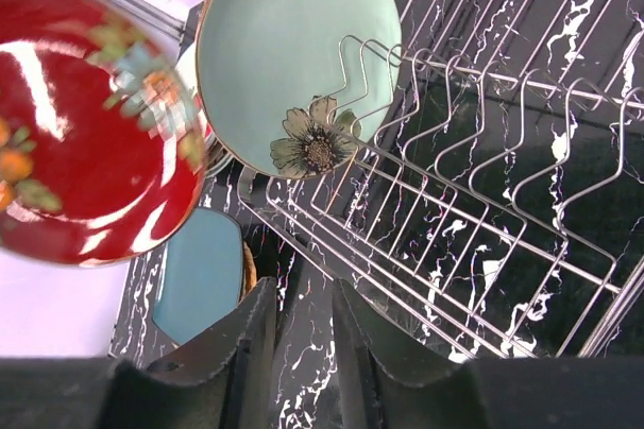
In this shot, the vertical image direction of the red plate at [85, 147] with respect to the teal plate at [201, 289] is up.
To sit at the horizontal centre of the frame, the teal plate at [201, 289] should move right.
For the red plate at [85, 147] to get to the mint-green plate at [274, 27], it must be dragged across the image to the right.
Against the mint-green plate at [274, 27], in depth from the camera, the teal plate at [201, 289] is farther.
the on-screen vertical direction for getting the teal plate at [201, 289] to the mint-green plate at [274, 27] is up
